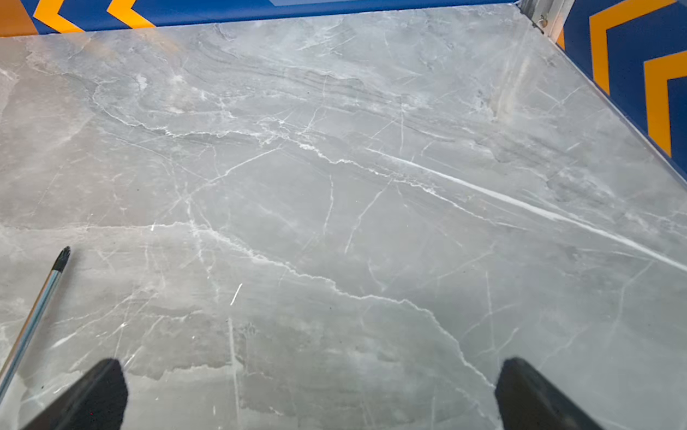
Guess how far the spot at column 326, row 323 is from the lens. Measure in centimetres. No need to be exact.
~19cm
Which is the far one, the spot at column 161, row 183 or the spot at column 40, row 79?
The spot at column 40, row 79
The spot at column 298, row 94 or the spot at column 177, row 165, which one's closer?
The spot at column 177, row 165
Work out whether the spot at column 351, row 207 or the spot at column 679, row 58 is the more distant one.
The spot at column 679, row 58
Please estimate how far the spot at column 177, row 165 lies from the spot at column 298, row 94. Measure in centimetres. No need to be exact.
~11cm
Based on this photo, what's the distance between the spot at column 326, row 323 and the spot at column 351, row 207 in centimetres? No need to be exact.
~7cm
